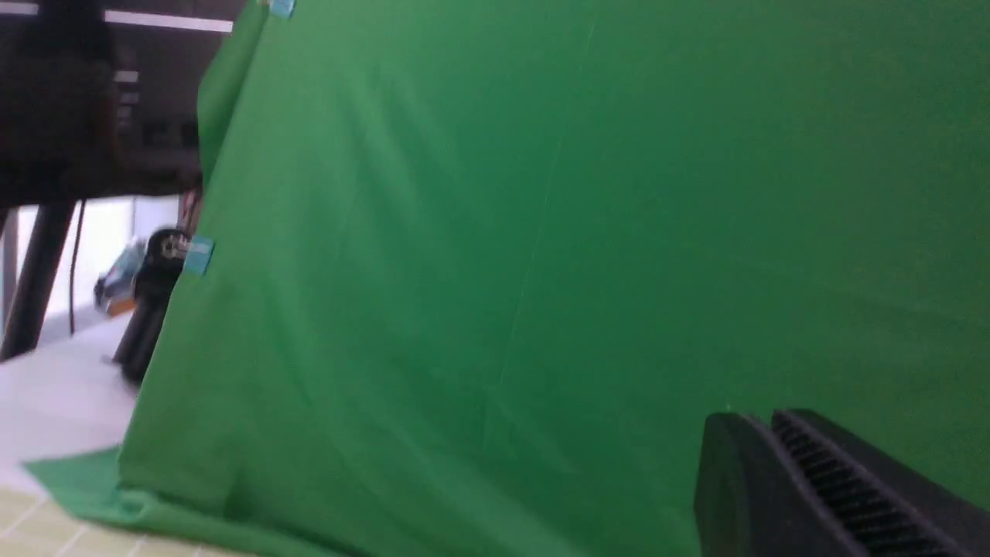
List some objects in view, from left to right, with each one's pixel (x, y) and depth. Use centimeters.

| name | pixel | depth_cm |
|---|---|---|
| blue clip | [200, 249] | 71.2 |
| green cloth backdrop | [483, 278] | 70.0 |

